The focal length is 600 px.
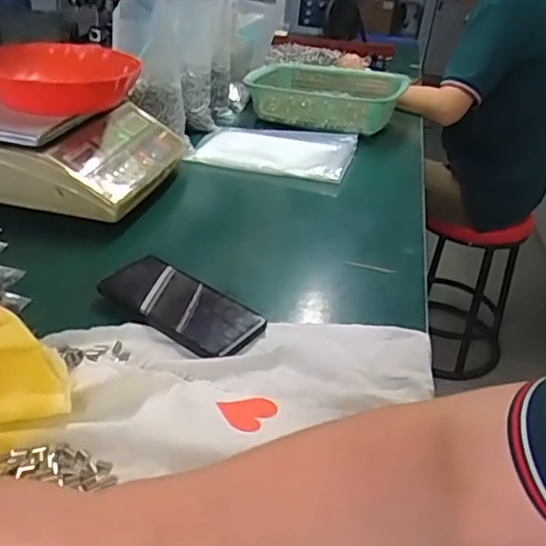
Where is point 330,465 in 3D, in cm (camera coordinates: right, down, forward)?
(3.2, 10.6, 32.9)

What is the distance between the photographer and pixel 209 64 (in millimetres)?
1079

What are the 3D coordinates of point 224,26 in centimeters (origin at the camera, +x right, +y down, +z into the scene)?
(-9.2, -47.1, 112.8)

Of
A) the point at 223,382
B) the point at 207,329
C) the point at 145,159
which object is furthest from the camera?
the point at 145,159

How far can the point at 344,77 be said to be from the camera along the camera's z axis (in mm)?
1235

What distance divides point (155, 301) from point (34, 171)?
0.814 ft

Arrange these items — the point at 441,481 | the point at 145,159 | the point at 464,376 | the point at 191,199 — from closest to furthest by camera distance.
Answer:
the point at 441,481, the point at 145,159, the point at 191,199, the point at 464,376

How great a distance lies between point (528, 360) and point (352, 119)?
1.332 meters

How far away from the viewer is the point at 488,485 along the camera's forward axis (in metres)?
0.312

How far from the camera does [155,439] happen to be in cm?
43.2

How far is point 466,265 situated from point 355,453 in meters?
1.641

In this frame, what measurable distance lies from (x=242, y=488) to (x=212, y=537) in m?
0.028

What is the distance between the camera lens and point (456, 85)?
121.0cm

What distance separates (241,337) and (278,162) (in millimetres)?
453

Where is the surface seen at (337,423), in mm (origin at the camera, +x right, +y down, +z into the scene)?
(38, 88, 348)

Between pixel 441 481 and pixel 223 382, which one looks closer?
pixel 441 481

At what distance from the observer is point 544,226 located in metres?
1.743

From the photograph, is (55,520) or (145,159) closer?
(55,520)

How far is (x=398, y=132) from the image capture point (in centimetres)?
127.6

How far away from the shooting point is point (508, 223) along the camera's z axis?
5.058ft

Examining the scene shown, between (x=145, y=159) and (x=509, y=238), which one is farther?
(x=509, y=238)

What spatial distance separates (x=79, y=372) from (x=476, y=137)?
114.9cm

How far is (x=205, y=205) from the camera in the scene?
3.122 ft
